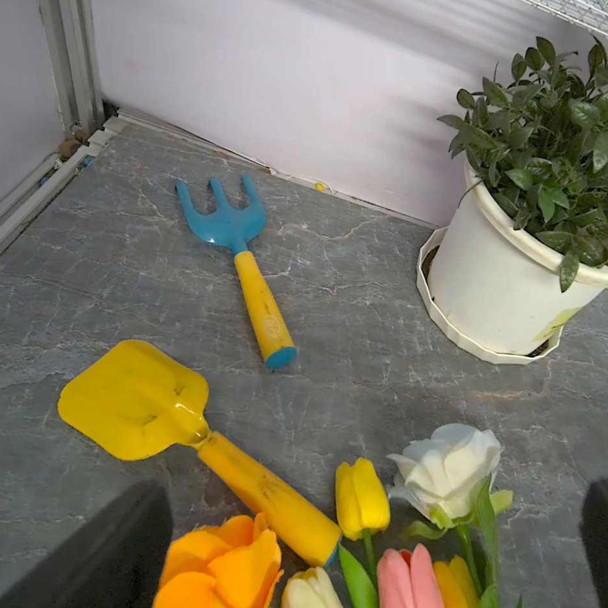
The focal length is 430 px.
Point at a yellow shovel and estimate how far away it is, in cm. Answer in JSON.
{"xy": [137, 399], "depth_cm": 28.0}
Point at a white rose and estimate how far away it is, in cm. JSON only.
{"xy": [447, 466], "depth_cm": 27.3}
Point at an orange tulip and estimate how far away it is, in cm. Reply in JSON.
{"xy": [223, 563], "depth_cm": 21.0}
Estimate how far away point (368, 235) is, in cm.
48.0
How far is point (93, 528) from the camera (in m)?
0.076
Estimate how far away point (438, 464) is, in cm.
27.3
